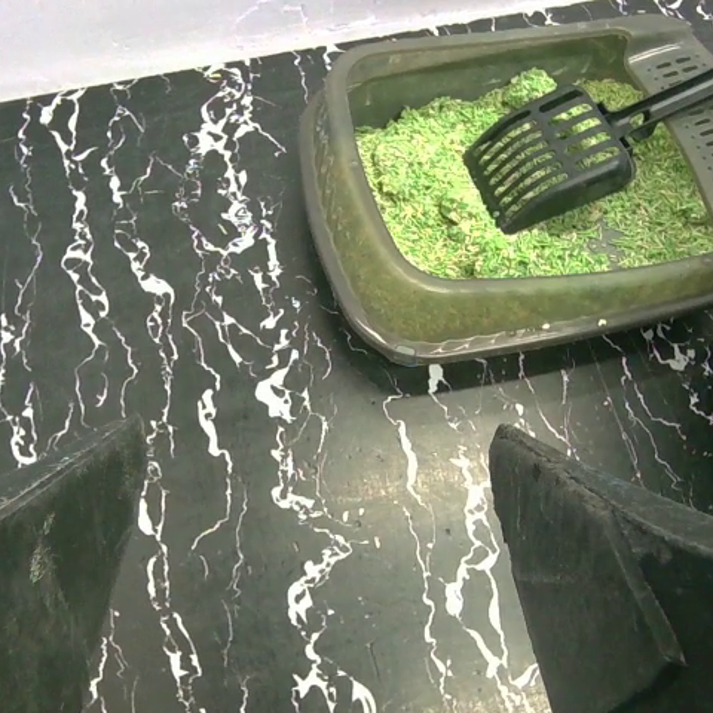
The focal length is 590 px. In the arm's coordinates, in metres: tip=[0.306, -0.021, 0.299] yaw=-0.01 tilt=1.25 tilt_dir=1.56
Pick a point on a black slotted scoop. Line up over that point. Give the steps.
Black slotted scoop: at (557, 155)
Where the gripper would land: (316, 535)
Offset right in the image ≈ 0.183 m
Offset up in the image ≈ 0.272 m
Image right, in the arm's axes = (cos(yaw), sin(yaw)) = (cos(-0.01), sin(-0.01)) = (1.000, -0.010)
Image up, in the arm's axes = (-sin(yaw), cos(yaw)) = (0.010, 1.000)
Move = offset right * image right + offset up * image up = 0.183 * (1.000, -0.010) + 0.272 * (0.010, 1.000) = (0.186, 0.270) m
New position = tip + move = (0.306, -0.021) + (0.186, 0.270) = (0.492, 0.249) m
Length of the move = sqrt(0.186^2 + 0.270^2) = 0.328 m
Lined up before the move (within 0.02 m)? 0.328 >= 0.02, so no
